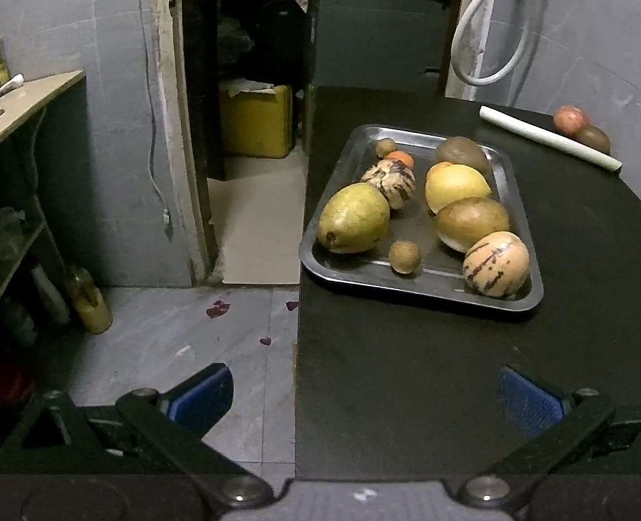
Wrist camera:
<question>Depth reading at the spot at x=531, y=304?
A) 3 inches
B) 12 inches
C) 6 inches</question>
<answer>B)</answer>
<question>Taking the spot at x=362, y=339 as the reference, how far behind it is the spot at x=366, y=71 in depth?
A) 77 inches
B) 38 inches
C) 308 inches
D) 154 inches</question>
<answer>B)</answer>
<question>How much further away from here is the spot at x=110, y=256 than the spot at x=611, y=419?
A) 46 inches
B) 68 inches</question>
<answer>A)</answer>
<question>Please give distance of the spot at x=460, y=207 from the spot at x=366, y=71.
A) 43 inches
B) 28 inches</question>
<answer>A)</answer>
